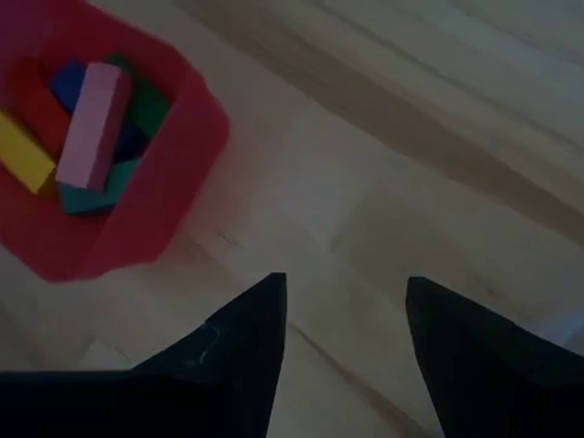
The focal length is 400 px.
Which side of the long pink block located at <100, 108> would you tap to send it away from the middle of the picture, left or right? right
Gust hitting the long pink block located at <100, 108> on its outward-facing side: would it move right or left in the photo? right
